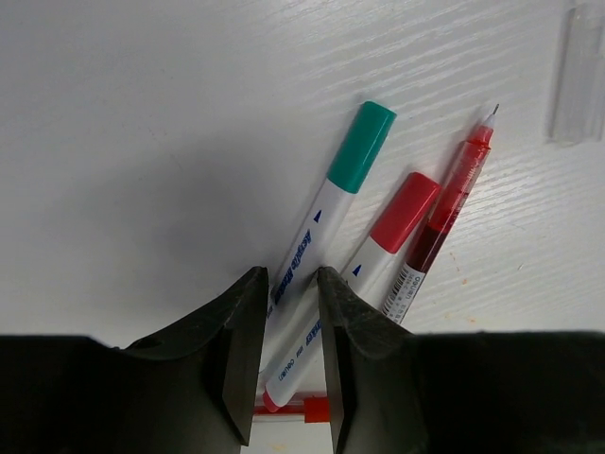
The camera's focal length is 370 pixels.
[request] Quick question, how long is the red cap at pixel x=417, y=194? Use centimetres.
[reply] About 3.0 centimetres.
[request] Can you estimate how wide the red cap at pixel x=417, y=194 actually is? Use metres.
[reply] About 0.012 metres.
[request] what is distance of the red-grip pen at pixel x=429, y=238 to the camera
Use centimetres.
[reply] About 14.1 centimetres.
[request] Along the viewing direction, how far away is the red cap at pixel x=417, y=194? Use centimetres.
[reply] About 13.4 centimetres.
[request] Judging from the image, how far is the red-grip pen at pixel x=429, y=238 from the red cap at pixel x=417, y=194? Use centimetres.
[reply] About 1.9 centimetres.
